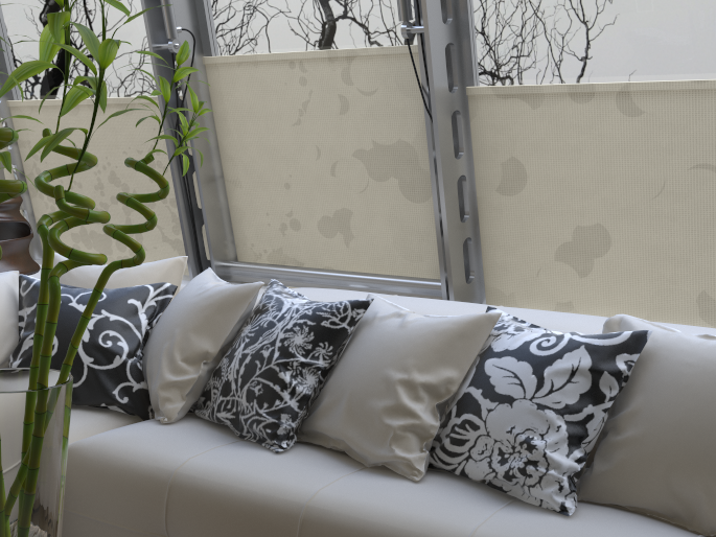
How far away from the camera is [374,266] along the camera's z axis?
15.2 feet

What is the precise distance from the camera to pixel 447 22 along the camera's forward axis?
13.0ft

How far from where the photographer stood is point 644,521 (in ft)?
7.69

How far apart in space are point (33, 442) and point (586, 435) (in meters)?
1.47

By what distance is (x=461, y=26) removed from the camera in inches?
157

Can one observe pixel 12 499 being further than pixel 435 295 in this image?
No

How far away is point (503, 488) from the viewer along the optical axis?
2523 millimetres

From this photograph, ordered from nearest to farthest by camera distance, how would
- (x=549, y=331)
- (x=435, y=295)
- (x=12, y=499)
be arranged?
1. (x=12, y=499)
2. (x=549, y=331)
3. (x=435, y=295)

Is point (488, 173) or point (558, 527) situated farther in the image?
point (488, 173)

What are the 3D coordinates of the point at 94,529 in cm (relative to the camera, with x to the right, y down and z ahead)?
(-79, 78, 283)

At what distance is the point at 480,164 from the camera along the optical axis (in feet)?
13.6

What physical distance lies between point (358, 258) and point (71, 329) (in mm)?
1770

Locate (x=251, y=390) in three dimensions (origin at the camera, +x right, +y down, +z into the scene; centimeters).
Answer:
(-33, 38, 291)

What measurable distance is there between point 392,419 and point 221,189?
8.58 ft

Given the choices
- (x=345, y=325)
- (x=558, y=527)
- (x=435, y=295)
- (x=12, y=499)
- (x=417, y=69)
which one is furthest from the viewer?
(x=435, y=295)

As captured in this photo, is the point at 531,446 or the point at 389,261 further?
the point at 389,261

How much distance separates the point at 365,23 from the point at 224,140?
3.46 ft

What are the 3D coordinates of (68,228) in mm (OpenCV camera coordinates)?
(-489, -68, 1558)

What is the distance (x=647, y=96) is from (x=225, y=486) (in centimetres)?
225

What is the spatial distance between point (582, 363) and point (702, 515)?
1.53 feet

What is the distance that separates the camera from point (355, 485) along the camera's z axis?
2.54 metres

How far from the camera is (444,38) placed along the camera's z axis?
3905 mm

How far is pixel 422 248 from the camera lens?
4457mm
